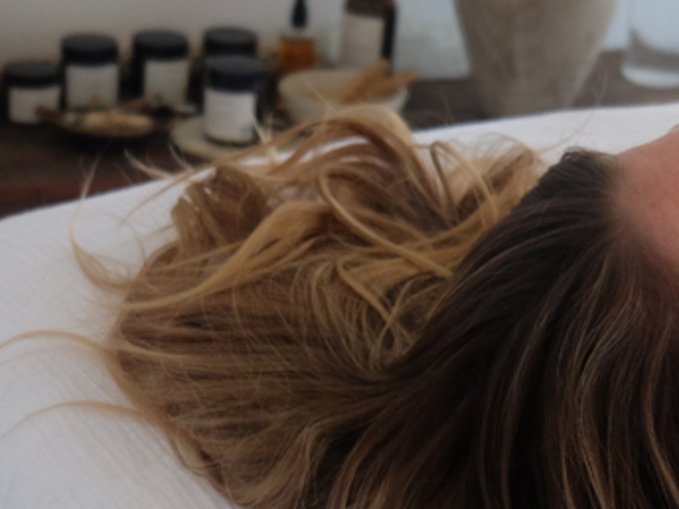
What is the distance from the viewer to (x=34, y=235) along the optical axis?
4.34 feet

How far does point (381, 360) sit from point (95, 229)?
376 millimetres

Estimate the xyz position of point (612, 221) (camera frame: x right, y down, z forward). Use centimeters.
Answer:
(19, -2, 100)

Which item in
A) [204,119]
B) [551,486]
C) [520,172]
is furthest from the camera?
[204,119]

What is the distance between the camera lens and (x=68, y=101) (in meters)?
2.01

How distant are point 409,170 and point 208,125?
2.29ft

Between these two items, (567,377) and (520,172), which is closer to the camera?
(567,377)

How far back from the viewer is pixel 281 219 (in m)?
1.20

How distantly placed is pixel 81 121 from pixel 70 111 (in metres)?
0.08

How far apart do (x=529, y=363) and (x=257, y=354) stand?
0.77ft

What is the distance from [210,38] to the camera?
2.08m

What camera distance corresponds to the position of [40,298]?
1.22 meters

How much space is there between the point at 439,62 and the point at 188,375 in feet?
4.45

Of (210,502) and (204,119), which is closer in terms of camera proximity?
(210,502)

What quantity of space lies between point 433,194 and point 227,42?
87 cm

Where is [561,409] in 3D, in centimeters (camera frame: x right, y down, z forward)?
(14, 10, 94)

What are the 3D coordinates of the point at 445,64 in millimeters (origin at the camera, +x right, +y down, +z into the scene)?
(172, -309, 2355)

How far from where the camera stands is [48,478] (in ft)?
3.29

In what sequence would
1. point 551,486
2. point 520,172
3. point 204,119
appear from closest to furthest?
point 551,486 < point 520,172 < point 204,119

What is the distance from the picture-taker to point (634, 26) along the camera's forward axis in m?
2.39

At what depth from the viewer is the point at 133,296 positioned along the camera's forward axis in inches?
46.6

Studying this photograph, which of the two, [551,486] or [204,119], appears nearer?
[551,486]

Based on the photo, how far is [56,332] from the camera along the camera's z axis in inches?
44.9
